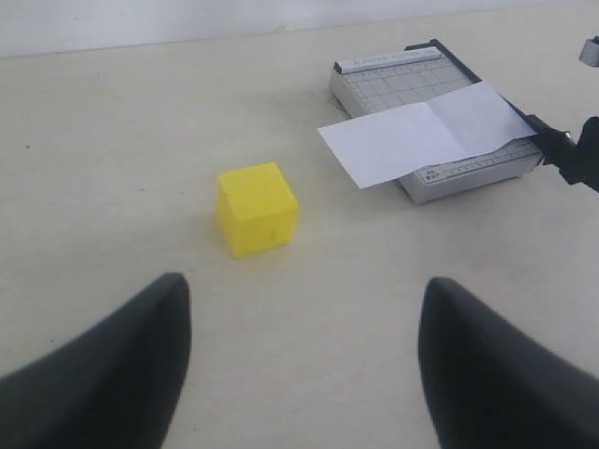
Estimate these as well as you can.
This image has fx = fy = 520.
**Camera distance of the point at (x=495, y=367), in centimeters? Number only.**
8.3

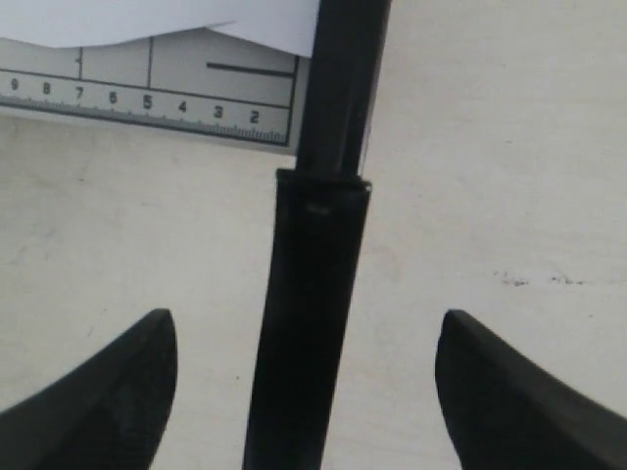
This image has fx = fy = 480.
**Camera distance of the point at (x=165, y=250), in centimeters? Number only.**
18.1

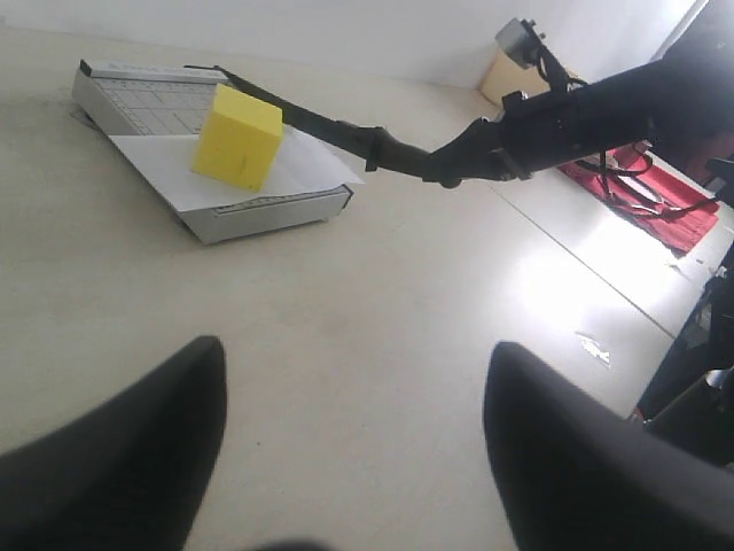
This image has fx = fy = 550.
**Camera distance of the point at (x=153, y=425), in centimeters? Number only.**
8.0

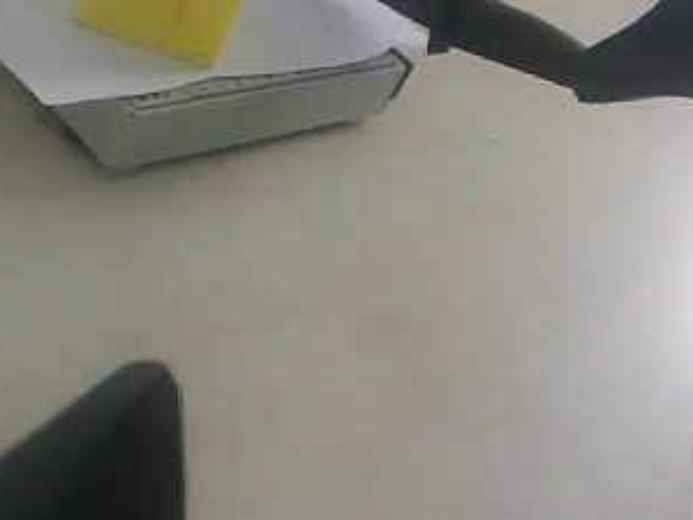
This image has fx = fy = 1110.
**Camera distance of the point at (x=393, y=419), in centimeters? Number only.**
43.7

